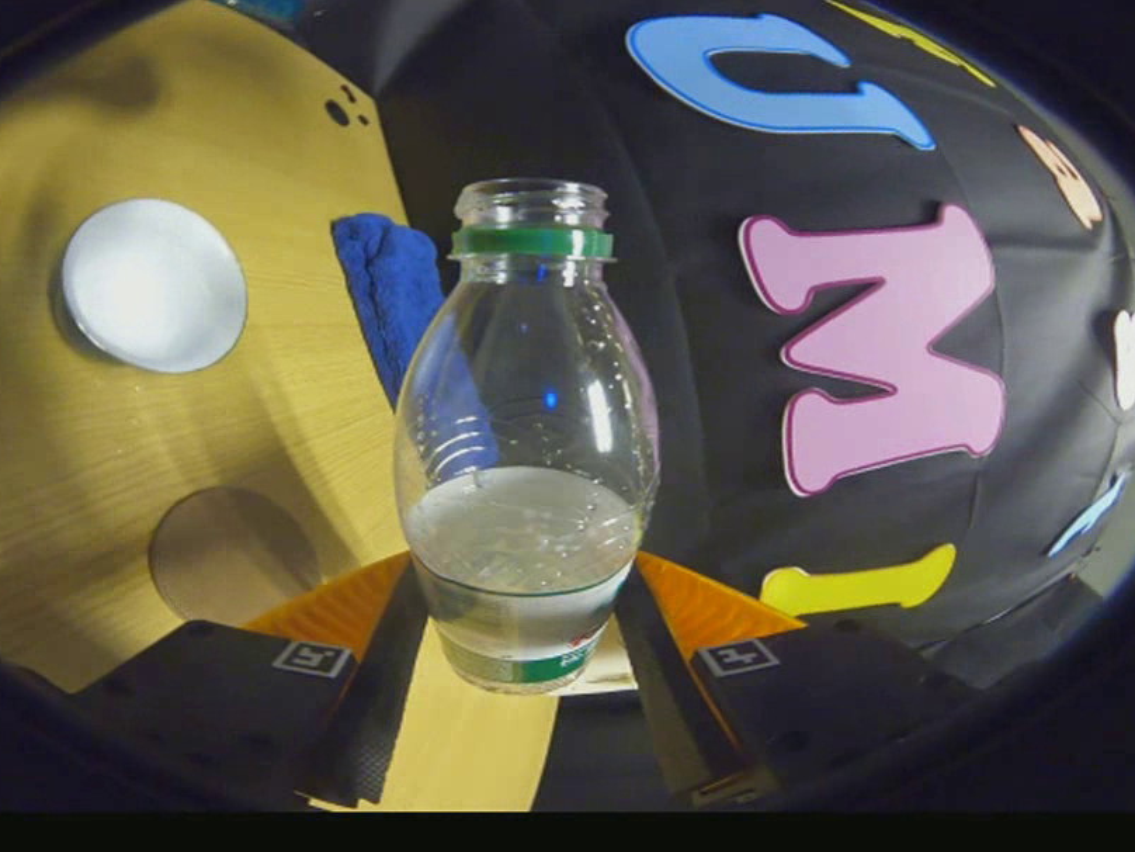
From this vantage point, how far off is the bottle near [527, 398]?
It's 3.4 in away.
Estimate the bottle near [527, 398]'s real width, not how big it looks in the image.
The bottle near [527, 398]: about 2.3 in.
